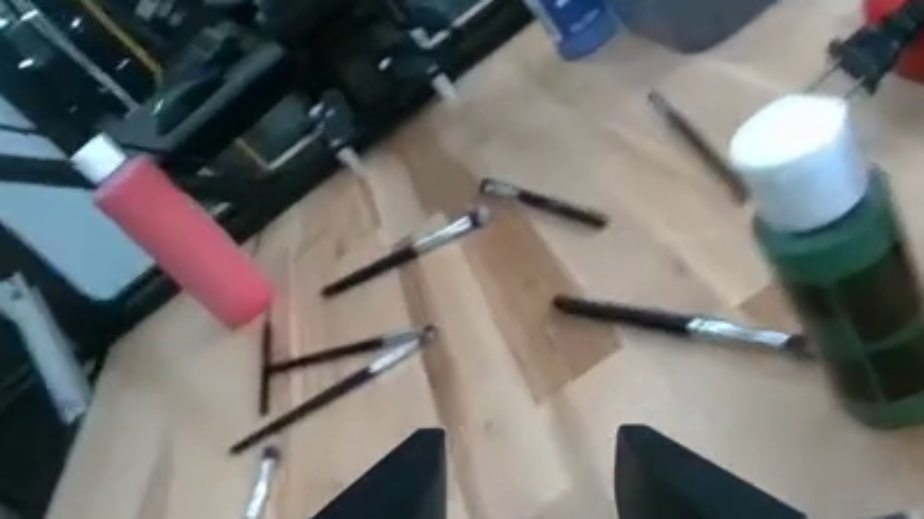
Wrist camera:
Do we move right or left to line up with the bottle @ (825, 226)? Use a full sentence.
In this image, the bottle @ (825, 226) sits on the gripper's right.
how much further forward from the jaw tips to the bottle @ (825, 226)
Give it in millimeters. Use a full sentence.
The axial distance from the jaws to the bottle @ (825, 226) is 84 mm.
